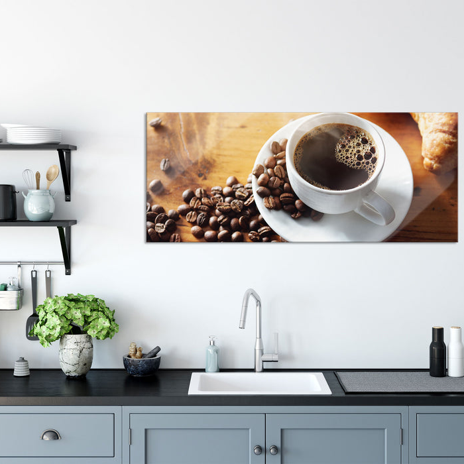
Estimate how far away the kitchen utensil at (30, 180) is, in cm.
282.6
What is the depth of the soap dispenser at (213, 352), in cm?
278.3
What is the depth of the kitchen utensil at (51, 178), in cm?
280.9
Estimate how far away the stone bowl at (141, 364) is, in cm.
270.7
